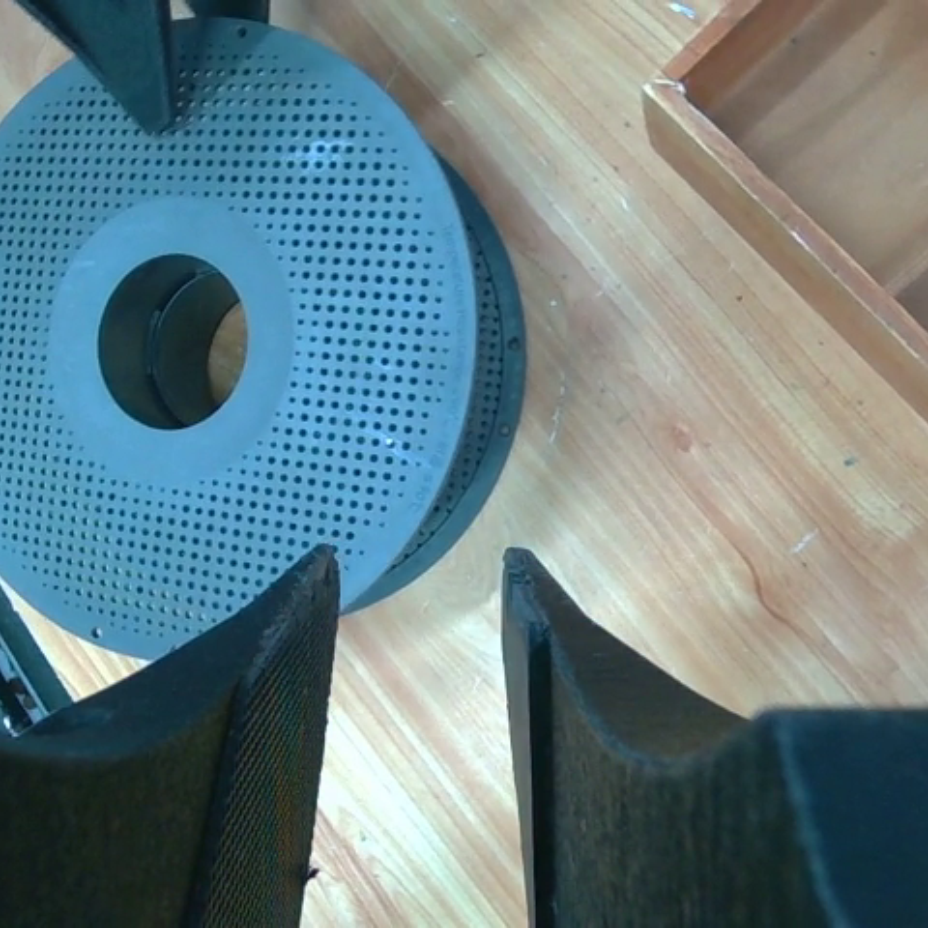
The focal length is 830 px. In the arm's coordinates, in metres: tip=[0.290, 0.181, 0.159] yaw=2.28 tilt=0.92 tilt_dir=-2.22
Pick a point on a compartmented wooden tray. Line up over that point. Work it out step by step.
Compartmented wooden tray: at (882, 115)
Going straight down, the gripper lands at: (551, 525)
Gap right in the image ≈ 0.105 m
Gap up in the image ≈ 0.130 m
Image right, in the arm's axes = (cos(yaw), sin(yaw)) = (cos(2.28), sin(2.28)) = (-0.651, 0.759)
Image up, in the arm's axes = (-sin(yaw), cos(yaw)) = (-0.759, -0.651)
Move = gap right × image right + gap up × image up = 0.105 × (-0.651, 0.759) + 0.130 × (-0.759, -0.651) = (-0.167, -0.005) m
New position = tip + move = (0.290, 0.181) + (-0.167, -0.005) = (0.123, 0.176) m
Length of the move = √((-0.167)² + (-0.005)²) = 0.167 m
Already lined up (within 0.02 m)? 0.167 ≥ 0.02, so no
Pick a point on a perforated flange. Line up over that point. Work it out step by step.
Perforated flange: at (136, 521)
Going straight down, the gripper lands at: (551, 525)
Gap right in the image ≈ -0.122 m
Gap up in the image ≈ 0.002 m
Image right, in the arm's axes = (cos(yaw), sin(yaw)) = (cos(2.28), sin(2.28)) = (-0.651, 0.759)
Image up, in the arm's axes = (-sin(yaw), cos(yaw)) = (-0.759, -0.651)
Move = gap right × image right + gap up × image up = -0.122 × (-0.651, 0.759) + 0.002 × (-0.759, -0.651) = (0.078, -0.094) m
New position = tip + move = (0.290, 0.181) + (0.078, -0.094) = (0.368, 0.087) m
Length of the move = √(0.078² + (-0.094)²) = 0.122 m
Already lined up (within 0.02 m)? 0.122 ≥ 0.02, so no
